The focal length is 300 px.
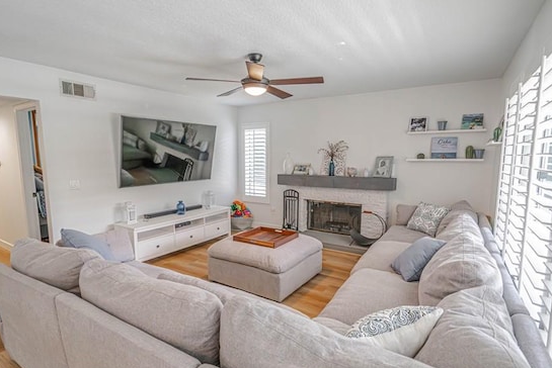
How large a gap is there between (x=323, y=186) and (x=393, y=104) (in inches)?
65.2

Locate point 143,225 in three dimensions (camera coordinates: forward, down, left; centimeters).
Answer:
(390, 56, 176)

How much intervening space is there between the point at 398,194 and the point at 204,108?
11.8 ft

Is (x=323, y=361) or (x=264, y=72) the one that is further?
(x=264, y=72)

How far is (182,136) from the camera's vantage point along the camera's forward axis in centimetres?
464

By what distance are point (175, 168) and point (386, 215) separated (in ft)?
11.2

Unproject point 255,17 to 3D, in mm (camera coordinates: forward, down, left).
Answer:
(2168, -1195, 149)

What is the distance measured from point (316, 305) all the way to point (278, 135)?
3.52 m

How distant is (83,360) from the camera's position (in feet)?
4.50

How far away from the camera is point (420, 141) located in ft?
14.7

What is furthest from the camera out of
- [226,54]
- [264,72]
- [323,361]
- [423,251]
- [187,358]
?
[264,72]

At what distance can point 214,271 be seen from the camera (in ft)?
10.7

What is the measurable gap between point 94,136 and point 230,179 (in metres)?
2.71

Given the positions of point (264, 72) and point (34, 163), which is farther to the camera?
point (34, 163)

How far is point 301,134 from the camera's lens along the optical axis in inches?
214

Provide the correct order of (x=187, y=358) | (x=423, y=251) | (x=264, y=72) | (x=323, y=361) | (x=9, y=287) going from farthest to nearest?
(x=264, y=72) → (x=423, y=251) → (x=9, y=287) → (x=187, y=358) → (x=323, y=361)

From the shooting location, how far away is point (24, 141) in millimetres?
3958

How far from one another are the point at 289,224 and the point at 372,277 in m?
3.19

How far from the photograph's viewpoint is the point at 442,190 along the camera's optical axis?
14.3 ft

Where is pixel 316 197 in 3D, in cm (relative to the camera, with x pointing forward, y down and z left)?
(524, 24, -70)

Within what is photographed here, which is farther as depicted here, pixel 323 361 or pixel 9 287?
pixel 9 287

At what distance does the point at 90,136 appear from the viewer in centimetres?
374

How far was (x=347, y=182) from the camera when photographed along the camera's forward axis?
4788mm
